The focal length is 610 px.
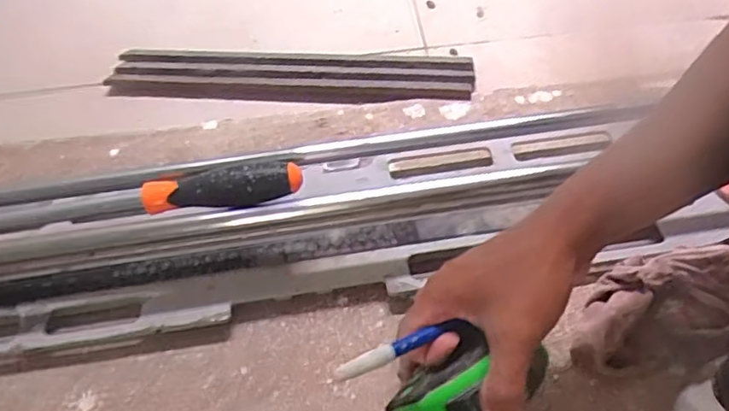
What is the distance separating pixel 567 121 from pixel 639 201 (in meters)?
0.164

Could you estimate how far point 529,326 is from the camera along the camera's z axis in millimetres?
318

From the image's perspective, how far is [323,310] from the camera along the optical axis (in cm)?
47.6

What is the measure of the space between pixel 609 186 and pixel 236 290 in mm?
285

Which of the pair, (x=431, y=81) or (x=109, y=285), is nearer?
(x=109, y=285)

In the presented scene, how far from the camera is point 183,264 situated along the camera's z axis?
0.491 metres

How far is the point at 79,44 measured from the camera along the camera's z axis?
89.4cm

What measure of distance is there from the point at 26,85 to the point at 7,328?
59.0 cm

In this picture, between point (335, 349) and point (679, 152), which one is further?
point (335, 349)

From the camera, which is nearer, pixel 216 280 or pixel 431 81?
pixel 216 280

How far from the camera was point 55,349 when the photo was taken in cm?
47.3

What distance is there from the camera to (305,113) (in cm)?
62.8

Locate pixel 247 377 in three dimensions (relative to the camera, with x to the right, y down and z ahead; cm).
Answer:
(-8.6, 12.6, 45.4)

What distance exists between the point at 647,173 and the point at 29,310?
454 millimetres

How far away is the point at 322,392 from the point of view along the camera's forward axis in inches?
17.33

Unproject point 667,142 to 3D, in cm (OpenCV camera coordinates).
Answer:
(16.8, -3.5, 33.0)

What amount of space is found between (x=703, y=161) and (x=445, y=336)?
0.580 feet

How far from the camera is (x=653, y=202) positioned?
341 mm

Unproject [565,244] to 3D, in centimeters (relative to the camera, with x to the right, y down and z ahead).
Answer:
(10.9, 2.1, 32.7)

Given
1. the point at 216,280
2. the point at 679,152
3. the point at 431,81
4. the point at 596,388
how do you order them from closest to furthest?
the point at 679,152 < the point at 596,388 < the point at 216,280 < the point at 431,81

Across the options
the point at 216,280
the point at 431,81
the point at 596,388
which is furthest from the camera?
the point at 431,81

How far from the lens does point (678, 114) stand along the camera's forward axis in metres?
0.332

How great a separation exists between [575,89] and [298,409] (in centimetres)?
41.7
